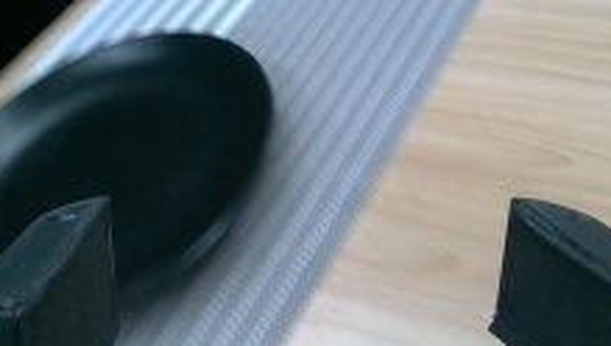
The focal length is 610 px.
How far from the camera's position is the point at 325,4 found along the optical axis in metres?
0.388

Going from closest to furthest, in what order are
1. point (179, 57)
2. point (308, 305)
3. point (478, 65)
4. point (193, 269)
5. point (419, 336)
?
point (419, 336), point (308, 305), point (193, 269), point (478, 65), point (179, 57)

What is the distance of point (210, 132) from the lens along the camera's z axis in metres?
0.325

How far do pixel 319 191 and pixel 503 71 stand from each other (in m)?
0.108

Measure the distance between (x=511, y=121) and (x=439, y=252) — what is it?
0.250ft

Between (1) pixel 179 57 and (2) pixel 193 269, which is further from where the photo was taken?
(1) pixel 179 57

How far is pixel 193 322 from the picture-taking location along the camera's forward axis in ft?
0.841

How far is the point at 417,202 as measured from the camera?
0.877 feet

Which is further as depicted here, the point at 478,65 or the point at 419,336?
the point at 478,65

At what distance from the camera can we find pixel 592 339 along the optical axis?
0.263 ft

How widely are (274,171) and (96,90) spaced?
0.141 meters

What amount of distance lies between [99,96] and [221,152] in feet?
0.350

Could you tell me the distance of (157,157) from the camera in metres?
0.330

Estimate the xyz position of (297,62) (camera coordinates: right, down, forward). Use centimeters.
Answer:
(-0.6, -6.4, 35.6)

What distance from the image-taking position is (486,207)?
25.6 cm

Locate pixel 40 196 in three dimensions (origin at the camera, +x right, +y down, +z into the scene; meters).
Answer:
(-0.151, 0.013, 0.335)

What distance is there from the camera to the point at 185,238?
0.284m

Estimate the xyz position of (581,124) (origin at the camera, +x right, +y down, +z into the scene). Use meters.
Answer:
(0.118, -0.021, 0.271)

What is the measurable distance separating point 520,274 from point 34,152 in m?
0.324

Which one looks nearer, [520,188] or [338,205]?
[520,188]

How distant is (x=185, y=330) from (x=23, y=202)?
145mm

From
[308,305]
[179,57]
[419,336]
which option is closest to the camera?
[419,336]

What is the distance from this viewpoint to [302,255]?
265 mm
